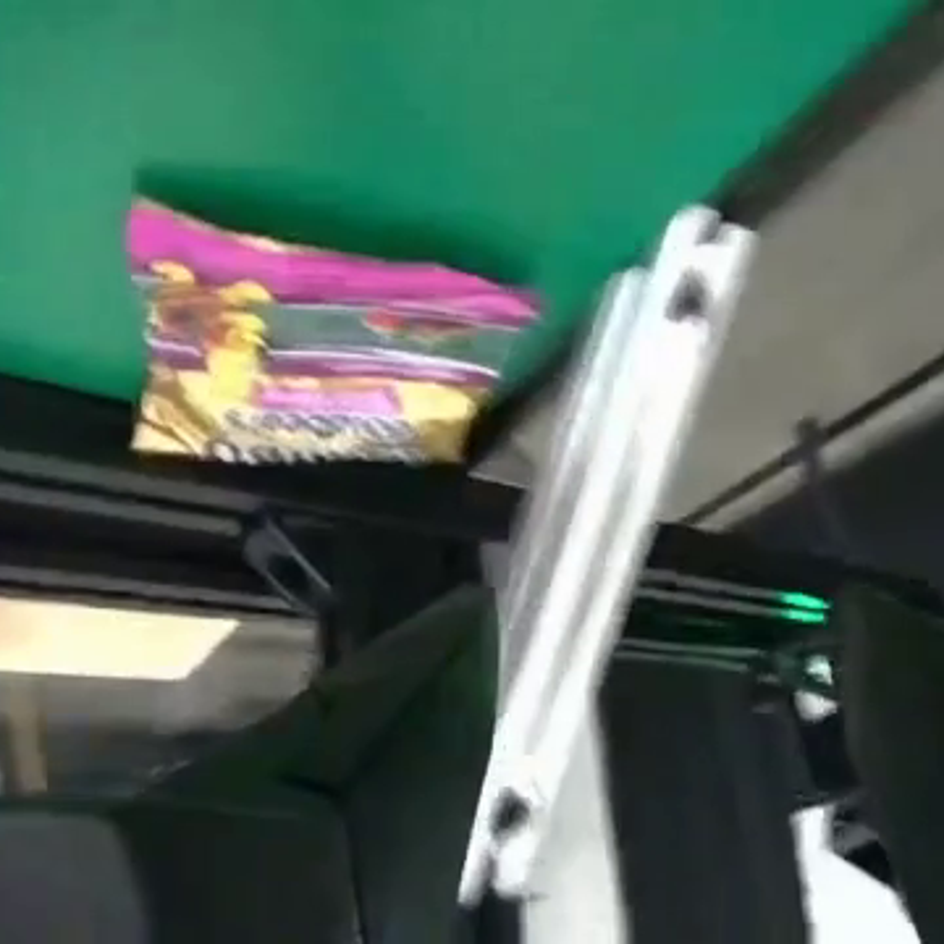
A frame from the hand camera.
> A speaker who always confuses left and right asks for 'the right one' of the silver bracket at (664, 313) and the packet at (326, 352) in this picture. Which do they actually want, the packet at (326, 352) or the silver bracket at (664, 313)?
The packet
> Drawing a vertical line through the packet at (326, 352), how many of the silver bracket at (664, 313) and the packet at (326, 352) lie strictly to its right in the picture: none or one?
One
